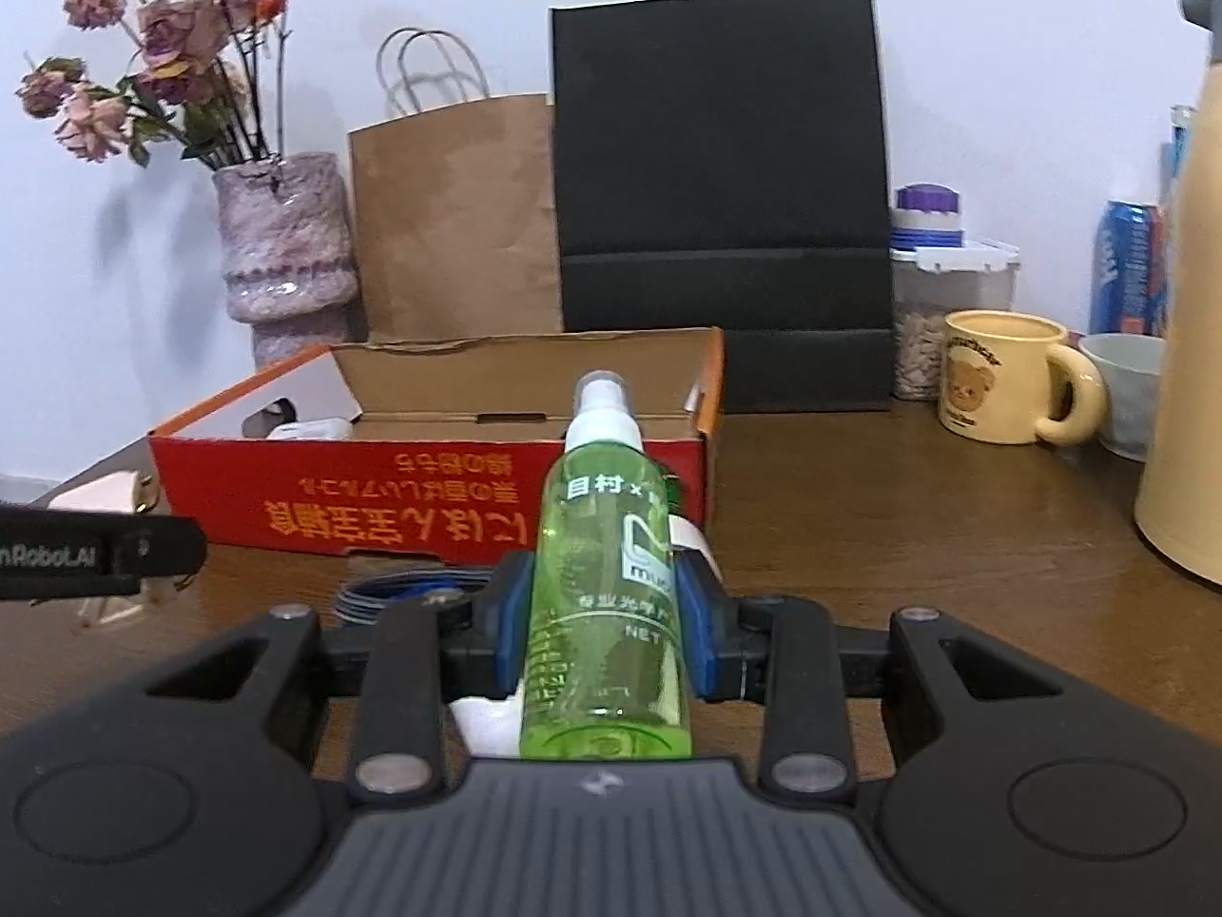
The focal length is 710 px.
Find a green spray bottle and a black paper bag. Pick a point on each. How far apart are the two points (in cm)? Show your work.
Green spray bottle: at (605, 684), depth ≈ 10.3 cm
Black paper bag: at (722, 160), depth ≈ 49.7 cm
Offset in the image plane ≈ 23.6 cm
Depth offset = 49.7 - 10.3 = 39.4 cm
Straight-line distance = √(offset in the image plane² + depth offset²) = √(23.6² + 39.4²) = 45.9 cm
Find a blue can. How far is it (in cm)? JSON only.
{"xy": [1128, 233], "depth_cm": 50.2}
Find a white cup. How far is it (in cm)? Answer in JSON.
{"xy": [1128, 370], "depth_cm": 36.1}
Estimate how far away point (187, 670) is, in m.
0.070
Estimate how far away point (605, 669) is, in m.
0.105
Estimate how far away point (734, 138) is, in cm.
49.1
